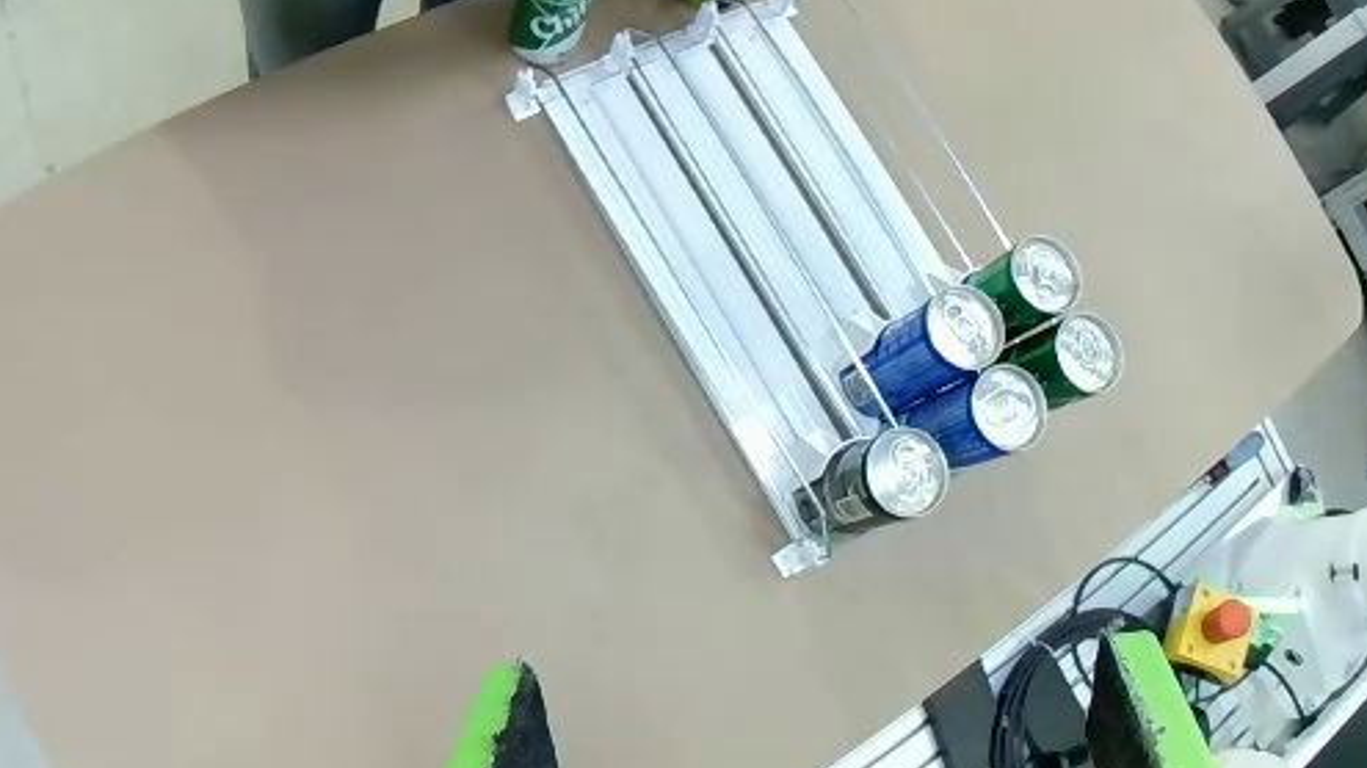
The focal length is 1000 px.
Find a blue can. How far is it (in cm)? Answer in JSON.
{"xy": [932, 349], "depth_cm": 56.8}
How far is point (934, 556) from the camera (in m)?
0.69
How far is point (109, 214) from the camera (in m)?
0.57
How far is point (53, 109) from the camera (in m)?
1.37
